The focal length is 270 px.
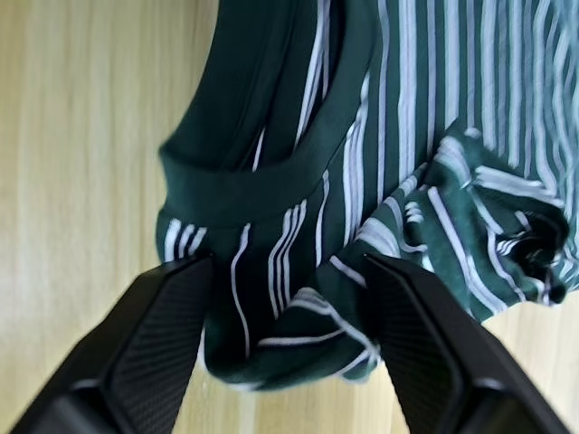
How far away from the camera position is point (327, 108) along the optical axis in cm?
10.9

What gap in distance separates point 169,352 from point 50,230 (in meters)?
0.07

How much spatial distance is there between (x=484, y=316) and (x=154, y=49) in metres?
0.19

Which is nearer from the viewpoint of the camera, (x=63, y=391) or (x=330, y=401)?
(x=63, y=391)

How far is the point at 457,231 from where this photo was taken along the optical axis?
0.439 ft

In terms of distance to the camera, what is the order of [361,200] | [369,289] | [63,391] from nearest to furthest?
[63,391] → [369,289] → [361,200]

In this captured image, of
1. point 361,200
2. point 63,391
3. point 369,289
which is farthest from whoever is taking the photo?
point 361,200

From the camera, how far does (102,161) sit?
101mm

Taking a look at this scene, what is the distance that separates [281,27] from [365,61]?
0.131 feet

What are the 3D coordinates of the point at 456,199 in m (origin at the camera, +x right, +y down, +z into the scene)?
(0.081, -0.016, 0.134)

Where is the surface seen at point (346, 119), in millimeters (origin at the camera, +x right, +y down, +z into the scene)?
(24, -47, 114)

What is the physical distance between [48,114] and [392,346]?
5.36 inches

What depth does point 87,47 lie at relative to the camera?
96mm

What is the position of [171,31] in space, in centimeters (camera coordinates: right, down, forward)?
(-4.4, -7.4, 10.1)

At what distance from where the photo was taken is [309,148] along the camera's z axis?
0.11 metres

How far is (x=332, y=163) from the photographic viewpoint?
4.49 inches

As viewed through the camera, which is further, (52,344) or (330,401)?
(330,401)

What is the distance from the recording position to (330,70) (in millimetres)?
108

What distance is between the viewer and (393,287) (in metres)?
0.07

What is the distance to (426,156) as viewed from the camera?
13.5 centimetres

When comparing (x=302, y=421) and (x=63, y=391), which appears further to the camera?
(x=302, y=421)

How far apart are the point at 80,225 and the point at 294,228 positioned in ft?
0.26

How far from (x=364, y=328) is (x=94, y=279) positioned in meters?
0.10
